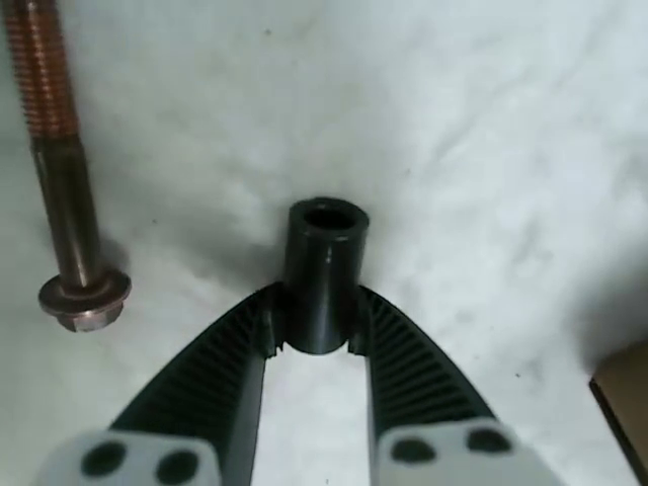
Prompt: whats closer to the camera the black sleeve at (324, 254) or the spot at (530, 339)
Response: The black sleeve at (324, 254)

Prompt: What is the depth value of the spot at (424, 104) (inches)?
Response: 4.1 inches

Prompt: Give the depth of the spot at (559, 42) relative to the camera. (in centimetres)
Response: 9.6 centimetres

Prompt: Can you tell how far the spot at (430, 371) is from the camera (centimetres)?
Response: 9.8 centimetres

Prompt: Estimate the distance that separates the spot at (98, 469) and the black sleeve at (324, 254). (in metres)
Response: 0.059 metres

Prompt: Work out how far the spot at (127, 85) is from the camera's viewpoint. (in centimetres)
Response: 10.4 centimetres

